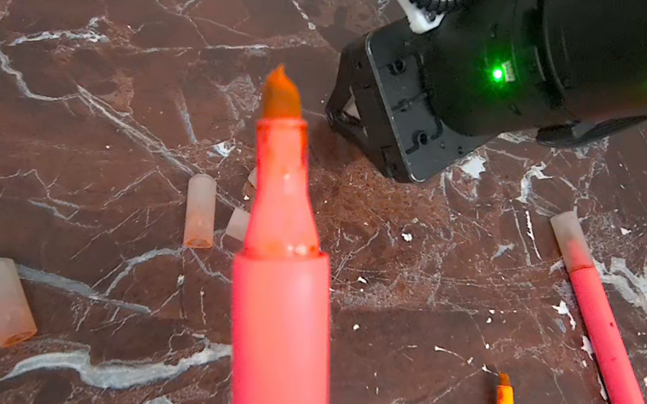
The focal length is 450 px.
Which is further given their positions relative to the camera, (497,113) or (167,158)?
(167,158)

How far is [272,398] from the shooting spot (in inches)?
2.61

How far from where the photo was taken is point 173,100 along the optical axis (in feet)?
0.89

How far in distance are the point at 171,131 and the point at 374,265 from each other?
0.466ft

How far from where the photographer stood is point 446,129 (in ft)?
0.70

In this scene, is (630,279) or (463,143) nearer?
(463,143)

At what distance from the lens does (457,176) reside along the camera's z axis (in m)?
0.32

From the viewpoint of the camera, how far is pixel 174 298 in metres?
0.23

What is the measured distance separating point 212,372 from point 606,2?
208 mm

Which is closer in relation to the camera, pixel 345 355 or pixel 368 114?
pixel 368 114

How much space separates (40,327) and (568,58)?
0.24 meters

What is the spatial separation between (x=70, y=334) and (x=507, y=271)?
255mm

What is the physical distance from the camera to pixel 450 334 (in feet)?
0.88

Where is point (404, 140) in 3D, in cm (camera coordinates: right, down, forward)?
(3.5, -2.6, 20.5)

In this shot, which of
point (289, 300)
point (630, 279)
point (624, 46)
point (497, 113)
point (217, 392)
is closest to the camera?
point (289, 300)

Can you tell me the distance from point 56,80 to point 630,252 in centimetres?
39.4

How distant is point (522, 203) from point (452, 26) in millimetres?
167

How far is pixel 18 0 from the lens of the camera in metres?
0.26

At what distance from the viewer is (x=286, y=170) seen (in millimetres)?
70

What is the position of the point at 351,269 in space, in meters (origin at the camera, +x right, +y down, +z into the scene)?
(0.015, 0.037, 0.263)

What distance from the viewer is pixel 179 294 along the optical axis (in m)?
0.23

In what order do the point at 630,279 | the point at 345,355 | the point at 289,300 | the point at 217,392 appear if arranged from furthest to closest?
the point at 630,279, the point at 345,355, the point at 217,392, the point at 289,300

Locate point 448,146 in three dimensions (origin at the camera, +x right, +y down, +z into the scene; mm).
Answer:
(57, -24, 216)
